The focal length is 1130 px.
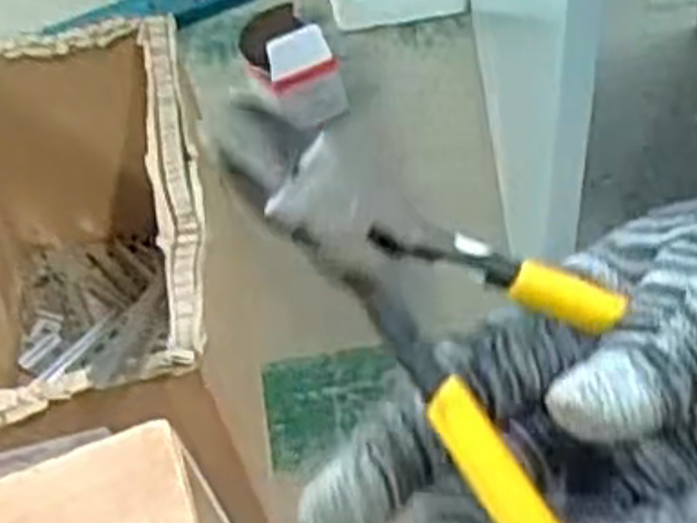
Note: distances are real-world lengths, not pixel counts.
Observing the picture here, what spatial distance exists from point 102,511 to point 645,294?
459 millimetres

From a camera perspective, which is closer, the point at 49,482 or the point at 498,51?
the point at 49,482

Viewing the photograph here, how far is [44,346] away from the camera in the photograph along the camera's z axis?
1149mm

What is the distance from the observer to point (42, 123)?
112.5 centimetres

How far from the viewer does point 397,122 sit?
147.2cm

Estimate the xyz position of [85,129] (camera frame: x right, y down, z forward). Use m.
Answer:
(-0.240, -0.121, 1.140)

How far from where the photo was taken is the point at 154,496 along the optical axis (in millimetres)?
643

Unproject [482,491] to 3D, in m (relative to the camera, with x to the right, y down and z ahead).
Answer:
(0.029, 0.050, 0.240)

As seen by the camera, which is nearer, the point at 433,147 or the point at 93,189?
the point at 93,189

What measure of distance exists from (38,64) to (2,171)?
4.47 inches

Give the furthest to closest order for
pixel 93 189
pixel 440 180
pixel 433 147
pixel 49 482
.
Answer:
pixel 433 147, pixel 440 180, pixel 93 189, pixel 49 482

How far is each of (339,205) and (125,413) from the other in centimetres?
59.5

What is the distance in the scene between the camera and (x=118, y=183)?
3.899ft

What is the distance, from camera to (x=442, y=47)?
147.8 centimetres

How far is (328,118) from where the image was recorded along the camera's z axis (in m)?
1.36

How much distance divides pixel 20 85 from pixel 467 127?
23.19 inches

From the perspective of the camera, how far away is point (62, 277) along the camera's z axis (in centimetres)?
121.5

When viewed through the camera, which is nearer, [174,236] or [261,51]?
[174,236]

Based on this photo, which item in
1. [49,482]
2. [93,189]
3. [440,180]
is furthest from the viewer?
[440,180]

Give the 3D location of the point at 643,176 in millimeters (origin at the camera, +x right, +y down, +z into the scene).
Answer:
(329, -96, 1236)

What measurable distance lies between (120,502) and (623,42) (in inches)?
38.34

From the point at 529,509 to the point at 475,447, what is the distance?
1.8 centimetres

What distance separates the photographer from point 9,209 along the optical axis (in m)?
1.18
